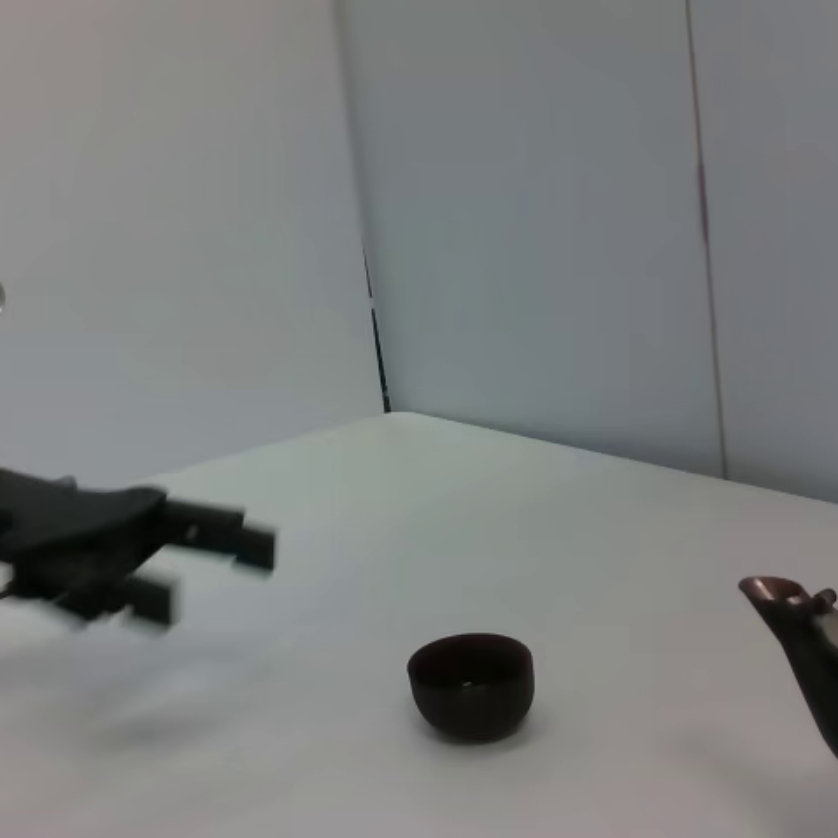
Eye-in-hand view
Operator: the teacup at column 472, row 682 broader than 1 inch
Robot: Yes.
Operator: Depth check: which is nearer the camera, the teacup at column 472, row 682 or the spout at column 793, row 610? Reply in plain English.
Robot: The spout is closest.
